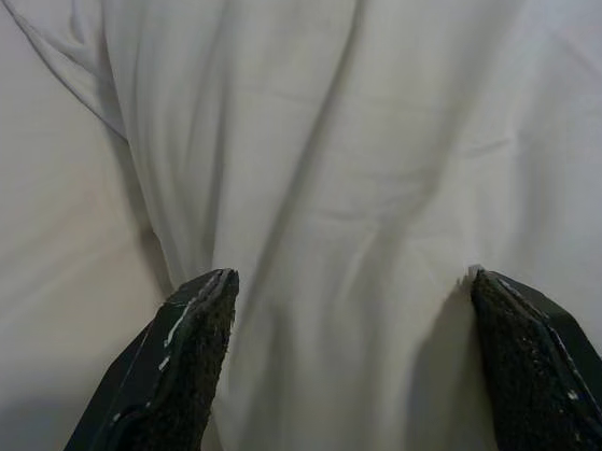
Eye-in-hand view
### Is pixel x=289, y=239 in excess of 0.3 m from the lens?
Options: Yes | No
No

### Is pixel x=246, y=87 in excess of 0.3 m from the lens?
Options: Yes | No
No

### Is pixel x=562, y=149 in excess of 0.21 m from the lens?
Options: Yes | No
No

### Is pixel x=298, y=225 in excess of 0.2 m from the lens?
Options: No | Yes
No

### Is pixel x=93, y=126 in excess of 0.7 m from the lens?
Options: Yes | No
No

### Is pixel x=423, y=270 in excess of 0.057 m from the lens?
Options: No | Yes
Yes

